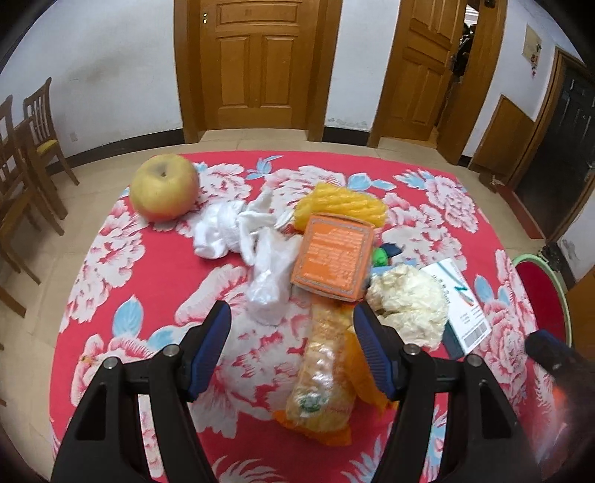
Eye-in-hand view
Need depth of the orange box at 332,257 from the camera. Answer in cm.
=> It's 13.8 centimetres away.
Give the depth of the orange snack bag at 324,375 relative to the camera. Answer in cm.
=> 11.8 centimetres from the camera.
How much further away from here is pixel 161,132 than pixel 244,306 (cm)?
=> Around 113.3 centimetres, I think.
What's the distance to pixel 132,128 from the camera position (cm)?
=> Maybe 121.3 centimetres.
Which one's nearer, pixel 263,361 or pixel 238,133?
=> The nearer one is pixel 263,361.
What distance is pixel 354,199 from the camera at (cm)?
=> It's about 14.1 centimetres away.
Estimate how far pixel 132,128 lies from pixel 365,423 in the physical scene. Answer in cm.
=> Somewhere around 193.8 centimetres.
